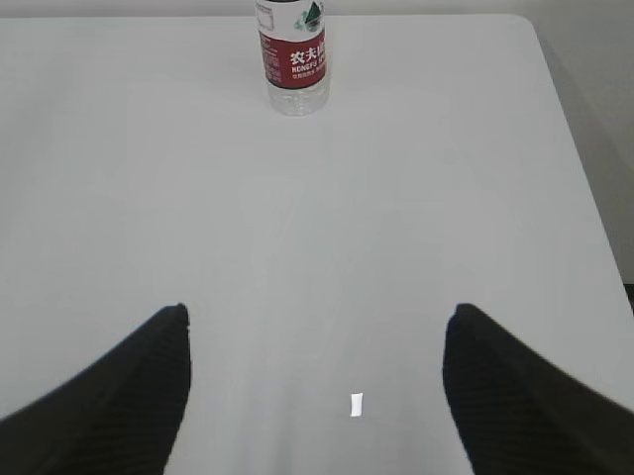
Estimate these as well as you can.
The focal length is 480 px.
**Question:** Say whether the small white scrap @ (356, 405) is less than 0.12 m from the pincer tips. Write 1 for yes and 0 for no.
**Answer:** 0

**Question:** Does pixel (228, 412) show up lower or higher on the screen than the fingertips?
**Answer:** lower

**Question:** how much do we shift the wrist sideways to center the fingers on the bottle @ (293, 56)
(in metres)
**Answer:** 0.012 to the left

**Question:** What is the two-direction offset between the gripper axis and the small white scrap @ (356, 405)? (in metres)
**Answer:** 0.029 to the right and 0.167 down

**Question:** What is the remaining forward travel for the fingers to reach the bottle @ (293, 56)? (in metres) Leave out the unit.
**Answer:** 0.371

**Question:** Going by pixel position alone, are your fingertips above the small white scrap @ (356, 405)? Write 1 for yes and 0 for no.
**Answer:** 1

